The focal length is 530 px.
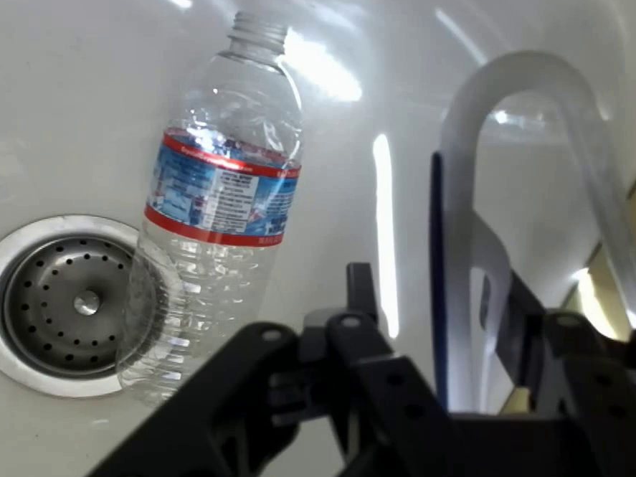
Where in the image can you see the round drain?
(83, 305)

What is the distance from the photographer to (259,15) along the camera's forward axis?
0.263 meters

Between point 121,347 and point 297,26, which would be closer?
point 297,26

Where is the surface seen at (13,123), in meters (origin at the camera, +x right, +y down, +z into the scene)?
(-0.152, -0.057, 0.267)

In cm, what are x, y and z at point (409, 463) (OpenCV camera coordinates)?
(1.3, 3.2, 7.3)

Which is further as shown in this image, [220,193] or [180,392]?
[220,193]

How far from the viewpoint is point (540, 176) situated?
0.594 feet

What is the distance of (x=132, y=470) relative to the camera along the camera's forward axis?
80 millimetres

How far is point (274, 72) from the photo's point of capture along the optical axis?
244mm

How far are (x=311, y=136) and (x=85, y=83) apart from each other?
11.6cm

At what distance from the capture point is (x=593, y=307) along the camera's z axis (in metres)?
0.175

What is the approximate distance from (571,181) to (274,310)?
0.179 m

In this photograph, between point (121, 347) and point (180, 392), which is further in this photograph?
point (121, 347)

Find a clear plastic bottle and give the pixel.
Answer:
[219, 196]

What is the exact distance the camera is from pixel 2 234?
28.4cm

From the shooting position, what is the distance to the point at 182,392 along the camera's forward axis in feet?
0.326

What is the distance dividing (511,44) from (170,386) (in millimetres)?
229

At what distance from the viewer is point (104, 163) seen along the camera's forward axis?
283 millimetres
